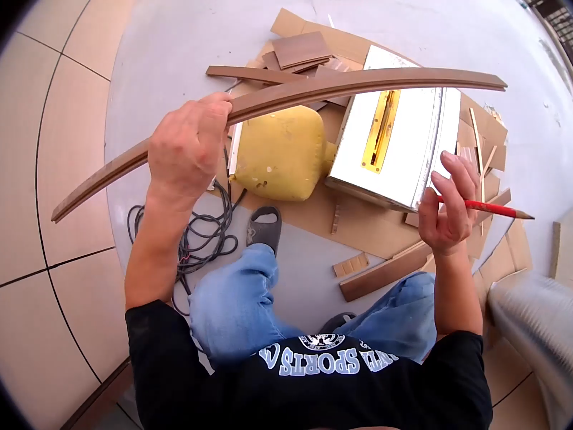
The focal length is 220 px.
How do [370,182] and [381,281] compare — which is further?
[381,281]

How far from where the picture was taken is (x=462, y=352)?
22.1 cm

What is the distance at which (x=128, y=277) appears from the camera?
26.9cm

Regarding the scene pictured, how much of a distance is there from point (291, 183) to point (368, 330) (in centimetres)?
43.3

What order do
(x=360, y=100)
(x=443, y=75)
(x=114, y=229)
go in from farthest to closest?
(x=114, y=229), (x=360, y=100), (x=443, y=75)

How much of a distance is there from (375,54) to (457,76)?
1.030 ft

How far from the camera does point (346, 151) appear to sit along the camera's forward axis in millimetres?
456

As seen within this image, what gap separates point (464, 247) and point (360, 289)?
0.539 metres

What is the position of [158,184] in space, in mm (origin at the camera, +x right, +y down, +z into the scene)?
(-144, -34, 219)

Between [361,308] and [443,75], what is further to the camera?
[361,308]

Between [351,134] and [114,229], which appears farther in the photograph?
[114,229]

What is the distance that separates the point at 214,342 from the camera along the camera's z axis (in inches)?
9.85

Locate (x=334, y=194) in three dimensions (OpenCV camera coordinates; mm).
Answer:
(158, -69, 725)

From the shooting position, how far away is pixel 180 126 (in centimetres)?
18.9

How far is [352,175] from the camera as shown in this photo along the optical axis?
18.07 inches

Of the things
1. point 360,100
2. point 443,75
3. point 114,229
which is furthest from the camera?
point 114,229

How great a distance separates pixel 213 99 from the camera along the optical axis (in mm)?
199

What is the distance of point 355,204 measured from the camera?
0.731 metres

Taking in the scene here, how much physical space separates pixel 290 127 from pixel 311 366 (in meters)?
0.462

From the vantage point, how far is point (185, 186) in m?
0.224

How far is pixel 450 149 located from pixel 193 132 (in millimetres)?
568

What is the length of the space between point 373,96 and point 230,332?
548 mm

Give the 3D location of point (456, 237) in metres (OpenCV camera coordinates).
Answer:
(0.195, 0.025, 0.200)
